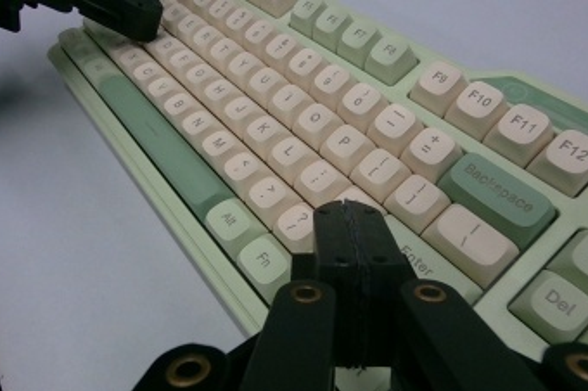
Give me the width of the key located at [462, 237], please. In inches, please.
0.7 inches

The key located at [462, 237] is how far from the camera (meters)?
0.125 meters

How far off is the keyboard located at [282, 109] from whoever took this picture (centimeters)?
17.1 centimeters

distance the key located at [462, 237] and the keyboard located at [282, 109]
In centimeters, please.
9.5 centimeters

